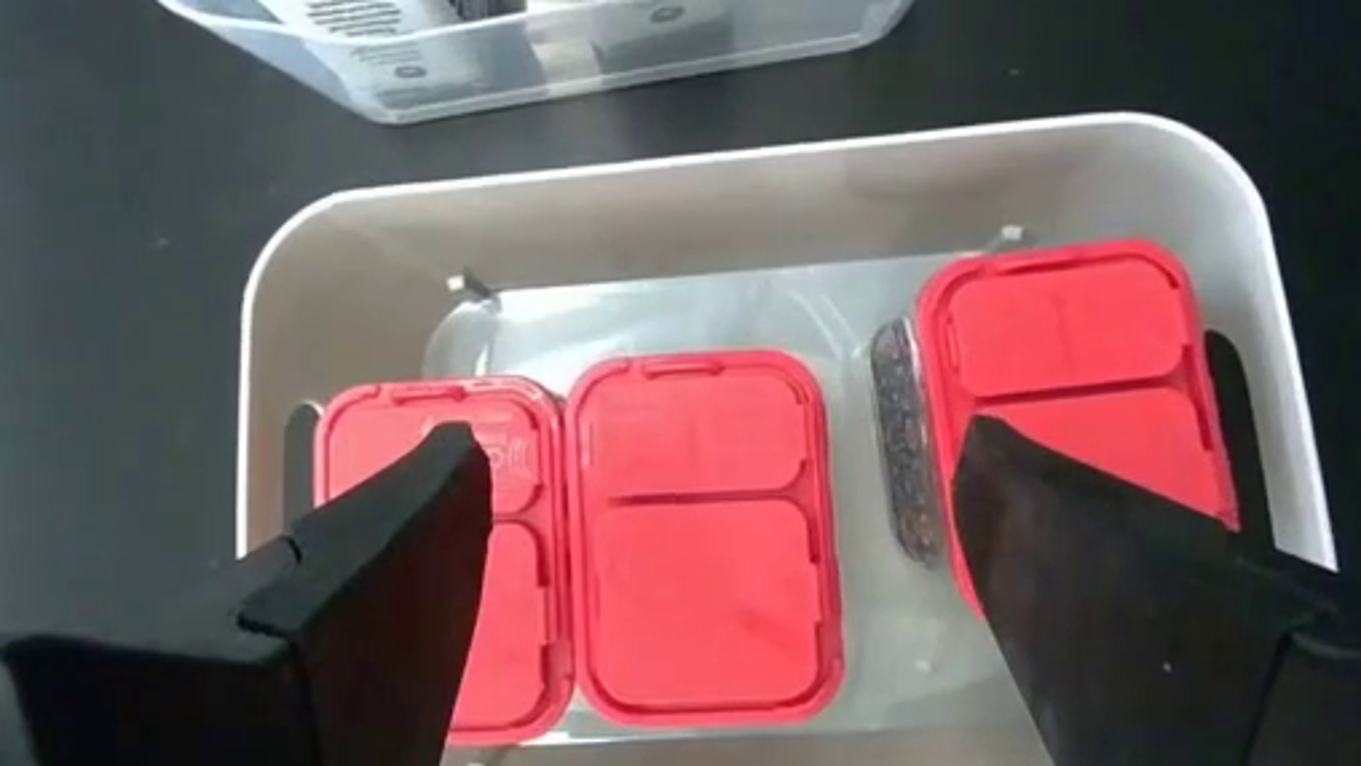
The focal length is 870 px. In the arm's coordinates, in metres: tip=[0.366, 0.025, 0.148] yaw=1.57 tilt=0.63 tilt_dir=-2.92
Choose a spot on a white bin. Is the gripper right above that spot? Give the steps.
White bin: at (767, 180)
Where the gripper would land: (739, 491)
Offset right in the picture ≈ 0.007 m
Offset up in the picture ≈ 0.063 m
Picture right, in the arm's axes = (cos(yaw), sin(yaw)) = (cos(1.57), sin(1.57)) = (0.001, 1.000)
Picture up, in the arm's axes = (-sin(yaw), cos(yaw)) = (-1.000, 0.001)
Move = offset right * picture right + offset up * picture up = 0.007 * (0.001, 1.000) + 0.063 * (-1.000, 0.001) = (-0.063, 0.007) m
Goal = tip + move = (0.366, 0.025) + (-0.063, 0.007) = (0.303, 0.032) m
Distance to move = sqrt((-0.063)^2 + 0.007^2) = 0.063 m
Lined up (within 0.02 m)? 0.063 >= 0.02, so no
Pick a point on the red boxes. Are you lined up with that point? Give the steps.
Red boxes: at (697, 537)
Where the gripper would land: (739, 491)
Offset right in the picture ≈ -0.007 m
Offset up in the picture ≈ -0.008 m
Picture right, in the arm's axes = (cos(yaw), sin(yaw)) = (cos(1.57), sin(1.57)) = (0.001, 1.000)
Picture up, in the arm's axes = (-sin(yaw), cos(yaw)) = (-1.000, 0.001)
Move = offset right * picture right + offset up * picture up = -0.007 * (0.001, 1.000) + (-0.008) * (-1.000, 0.001) = (0.008, -0.007) m
Goal = tip + move = (0.366, 0.025) + (0.008, -0.007) = (0.374, 0.018) m
Distance to move = sqrt(0.008^2 + (-0.007)^2) = 0.011 m
Lined up (within 0.02 m)? 0.011 < 0.02, so yes
